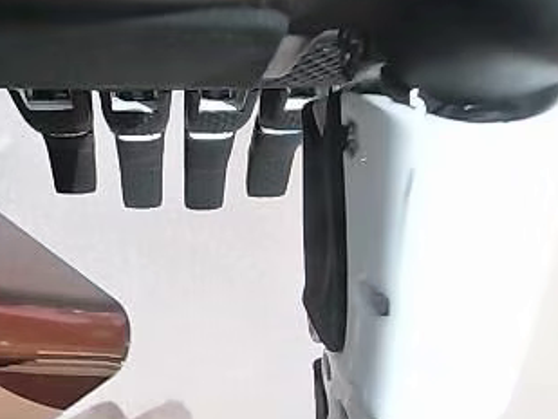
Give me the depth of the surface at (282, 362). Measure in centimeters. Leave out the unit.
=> 108.0
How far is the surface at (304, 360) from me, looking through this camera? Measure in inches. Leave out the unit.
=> 44.5
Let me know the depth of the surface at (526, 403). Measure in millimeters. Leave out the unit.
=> 1543
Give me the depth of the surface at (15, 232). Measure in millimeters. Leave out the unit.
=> 465
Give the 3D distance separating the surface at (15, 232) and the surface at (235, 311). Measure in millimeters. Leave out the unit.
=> 549
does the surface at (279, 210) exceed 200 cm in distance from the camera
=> No.
